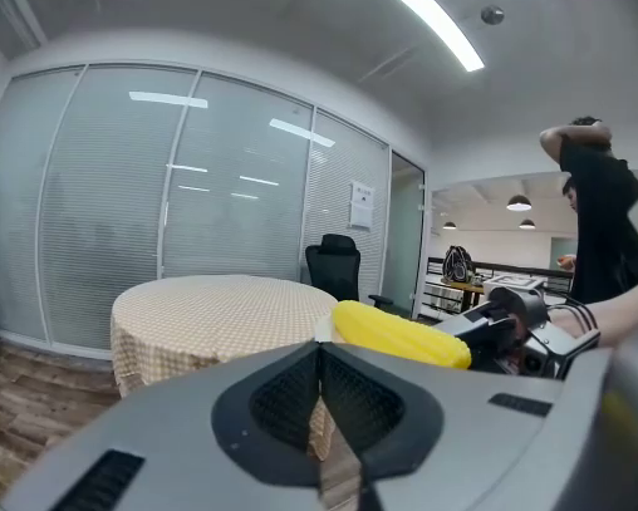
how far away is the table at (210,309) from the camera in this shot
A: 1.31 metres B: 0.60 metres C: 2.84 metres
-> B: 0.60 metres
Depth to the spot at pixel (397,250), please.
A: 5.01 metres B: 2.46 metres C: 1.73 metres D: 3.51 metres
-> B: 2.46 metres
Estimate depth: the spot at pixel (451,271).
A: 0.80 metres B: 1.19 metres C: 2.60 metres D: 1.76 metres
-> D: 1.76 metres
